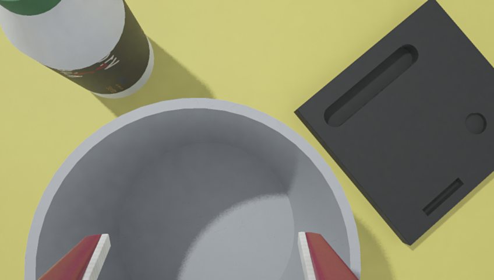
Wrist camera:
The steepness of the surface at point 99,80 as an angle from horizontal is 90 degrees.
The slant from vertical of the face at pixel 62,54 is 28 degrees.
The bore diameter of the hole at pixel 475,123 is 1.5 cm.
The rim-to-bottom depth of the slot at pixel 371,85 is 0.9 cm.
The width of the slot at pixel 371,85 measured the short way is 1.4 cm.
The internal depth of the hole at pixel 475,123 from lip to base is 0.3 cm.
